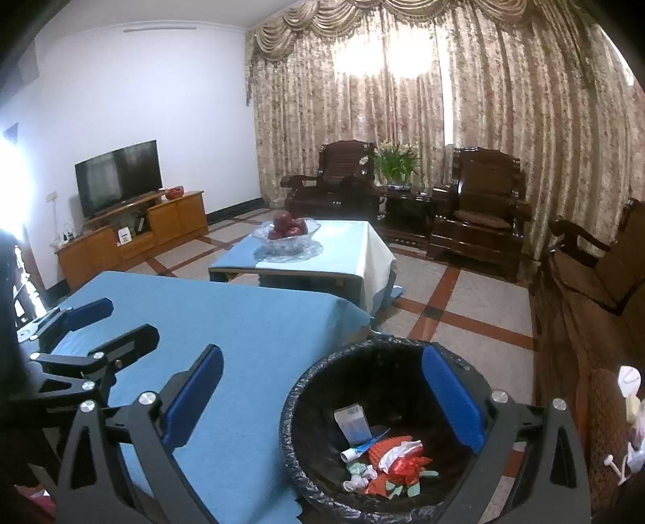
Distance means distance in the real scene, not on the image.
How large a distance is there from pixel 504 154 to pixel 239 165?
3.723 m

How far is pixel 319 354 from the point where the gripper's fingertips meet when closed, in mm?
377

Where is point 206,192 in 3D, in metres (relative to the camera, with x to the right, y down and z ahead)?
(-1.742, -1.231, 3.286)

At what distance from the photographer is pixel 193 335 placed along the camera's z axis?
0.532 meters

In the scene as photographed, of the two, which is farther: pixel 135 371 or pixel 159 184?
pixel 159 184

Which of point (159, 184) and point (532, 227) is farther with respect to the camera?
point (159, 184)

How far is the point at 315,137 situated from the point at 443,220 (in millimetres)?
2220

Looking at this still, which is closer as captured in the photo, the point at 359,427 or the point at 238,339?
the point at 359,427

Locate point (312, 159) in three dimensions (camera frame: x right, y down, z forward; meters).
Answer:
(-0.149, -1.626, 3.227)

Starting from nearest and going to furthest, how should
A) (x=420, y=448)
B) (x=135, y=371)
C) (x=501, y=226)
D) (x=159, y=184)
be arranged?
(x=420, y=448), (x=135, y=371), (x=501, y=226), (x=159, y=184)

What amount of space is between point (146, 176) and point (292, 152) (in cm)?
212.0

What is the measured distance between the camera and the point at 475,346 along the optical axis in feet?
3.450

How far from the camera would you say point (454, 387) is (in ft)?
0.271

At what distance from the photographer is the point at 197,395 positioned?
0.085 m

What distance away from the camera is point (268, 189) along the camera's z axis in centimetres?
399.6

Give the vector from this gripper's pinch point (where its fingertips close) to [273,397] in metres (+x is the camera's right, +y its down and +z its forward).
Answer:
(-0.085, 0.175, 0.256)

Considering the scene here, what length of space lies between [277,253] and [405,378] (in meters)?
0.649

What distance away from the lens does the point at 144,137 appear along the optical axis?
2.211 m

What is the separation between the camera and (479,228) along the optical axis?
5.233 ft

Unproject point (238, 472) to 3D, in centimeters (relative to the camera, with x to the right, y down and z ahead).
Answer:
(-12.1, 28.3, 25.4)

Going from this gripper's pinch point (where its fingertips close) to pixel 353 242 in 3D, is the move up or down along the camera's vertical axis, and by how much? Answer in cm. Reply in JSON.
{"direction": "up", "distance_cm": 16.6}

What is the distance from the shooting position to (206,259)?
2.277 m

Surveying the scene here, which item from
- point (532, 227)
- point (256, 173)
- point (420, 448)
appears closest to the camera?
point (420, 448)

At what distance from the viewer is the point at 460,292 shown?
1.491 meters

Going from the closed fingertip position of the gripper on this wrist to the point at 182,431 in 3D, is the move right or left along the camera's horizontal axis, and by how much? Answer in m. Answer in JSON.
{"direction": "left", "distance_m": 0.055}

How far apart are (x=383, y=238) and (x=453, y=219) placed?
2.469ft

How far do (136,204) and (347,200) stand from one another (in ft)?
8.492
